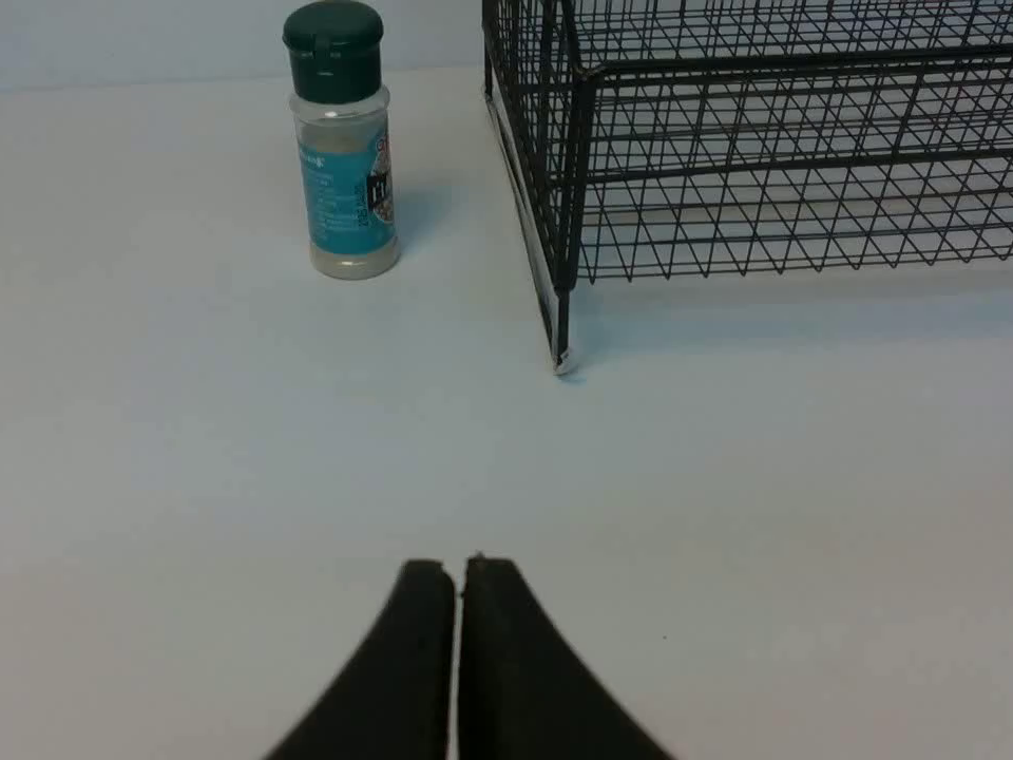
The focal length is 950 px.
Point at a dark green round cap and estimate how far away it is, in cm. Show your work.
Location: (343, 75)
Opposite edges: (289, 51), (379, 51)
Span in pixels = 379 - 289 = 90 px
True span ≈ 3.2 cm
Distance from the camera = focal length · true span / span in pixels = 950 · 3.2 / 90 = 33.8 cm
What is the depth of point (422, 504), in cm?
31.3
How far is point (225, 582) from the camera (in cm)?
28.9
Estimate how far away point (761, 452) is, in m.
0.333
